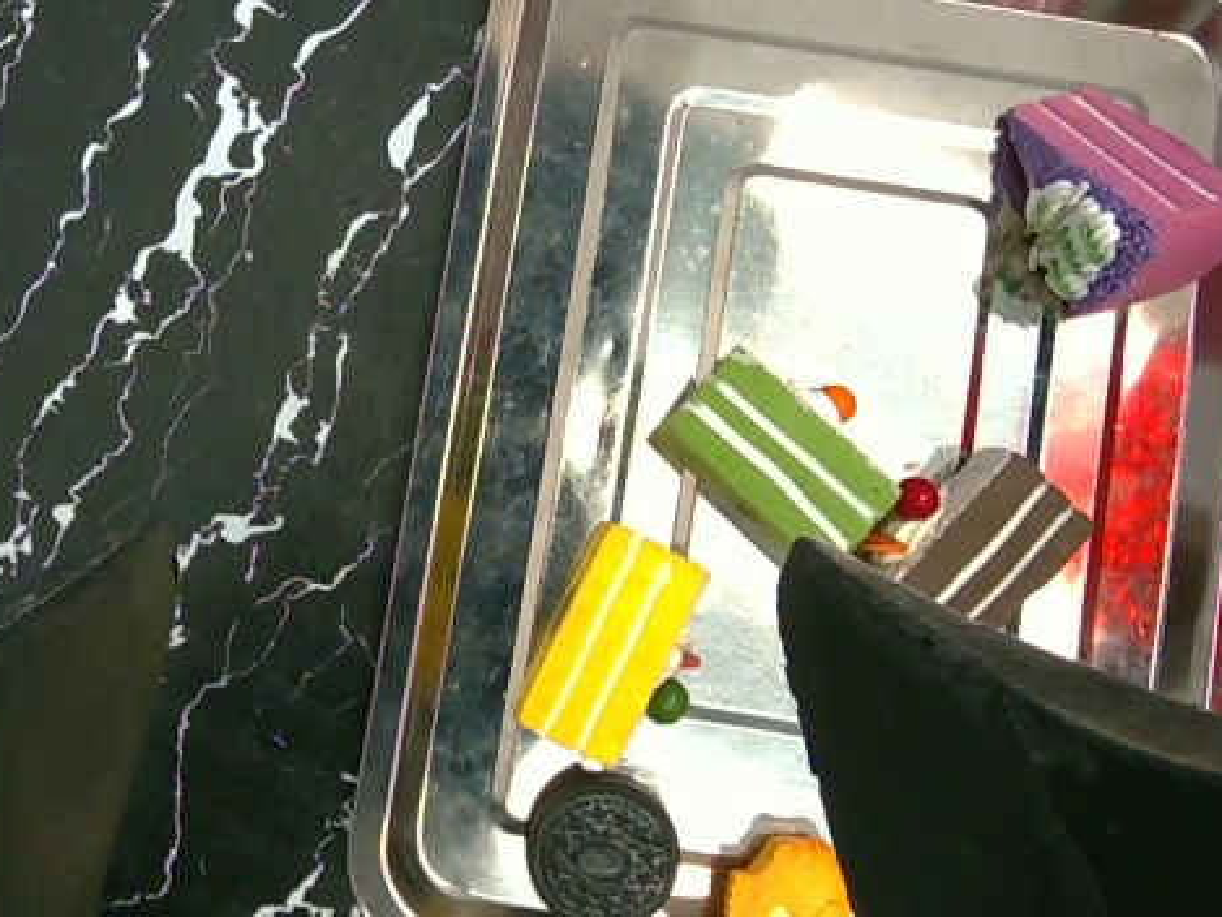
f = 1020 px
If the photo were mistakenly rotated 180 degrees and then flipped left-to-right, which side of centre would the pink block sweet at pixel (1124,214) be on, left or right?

right

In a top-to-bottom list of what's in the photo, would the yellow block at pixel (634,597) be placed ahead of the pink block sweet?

no

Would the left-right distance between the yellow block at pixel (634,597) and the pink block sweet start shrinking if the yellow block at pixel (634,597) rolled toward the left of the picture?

no

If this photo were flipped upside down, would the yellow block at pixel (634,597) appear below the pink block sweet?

no

